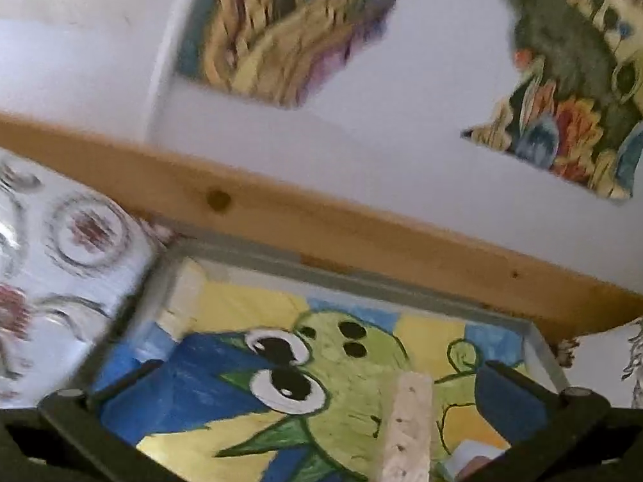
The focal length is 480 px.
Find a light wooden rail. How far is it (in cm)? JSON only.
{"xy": [321, 215], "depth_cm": 40.1}
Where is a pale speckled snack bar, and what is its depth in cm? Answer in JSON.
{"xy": [408, 436], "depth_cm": 27.3}
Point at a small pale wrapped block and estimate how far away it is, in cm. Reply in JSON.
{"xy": [183, 298], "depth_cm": 36.3}
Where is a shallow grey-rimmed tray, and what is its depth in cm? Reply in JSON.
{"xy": [535, 337], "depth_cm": 42.4}
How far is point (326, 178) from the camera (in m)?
0.458
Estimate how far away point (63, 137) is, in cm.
35.7
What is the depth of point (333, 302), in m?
0.416
